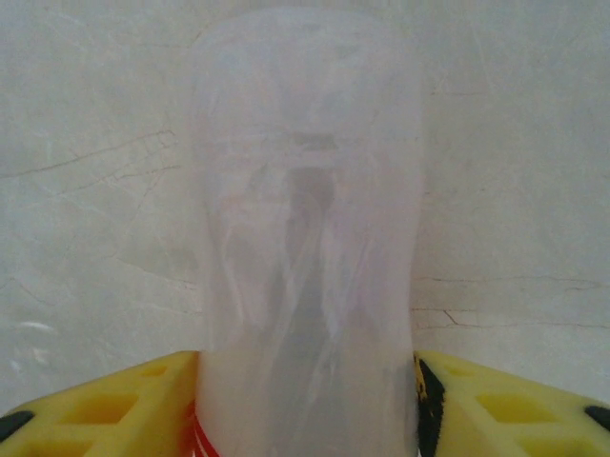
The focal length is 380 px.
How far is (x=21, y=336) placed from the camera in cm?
13.3

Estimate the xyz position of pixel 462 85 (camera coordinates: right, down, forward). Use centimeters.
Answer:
(4.5, -4.0, 10.3)

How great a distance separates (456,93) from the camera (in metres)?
0.10

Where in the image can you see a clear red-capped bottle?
(305, 239)

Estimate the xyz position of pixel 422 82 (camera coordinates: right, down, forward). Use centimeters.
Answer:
(3.4, -4.1, 10.4)

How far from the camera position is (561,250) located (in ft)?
0.34

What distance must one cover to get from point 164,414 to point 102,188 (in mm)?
81

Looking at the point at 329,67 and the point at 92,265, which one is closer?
the point at 329,67

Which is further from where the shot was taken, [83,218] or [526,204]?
[83,218]

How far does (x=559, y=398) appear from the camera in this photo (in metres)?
0.07

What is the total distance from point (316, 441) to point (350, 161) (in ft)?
0.22

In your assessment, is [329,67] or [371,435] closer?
[371,435]

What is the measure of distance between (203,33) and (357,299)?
0.298 ft

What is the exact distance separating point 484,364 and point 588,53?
0.291 ft

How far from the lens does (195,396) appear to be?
3.49 inches

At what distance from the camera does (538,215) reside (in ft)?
0.34

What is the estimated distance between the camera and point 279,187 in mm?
100

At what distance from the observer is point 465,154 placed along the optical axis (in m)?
0.10
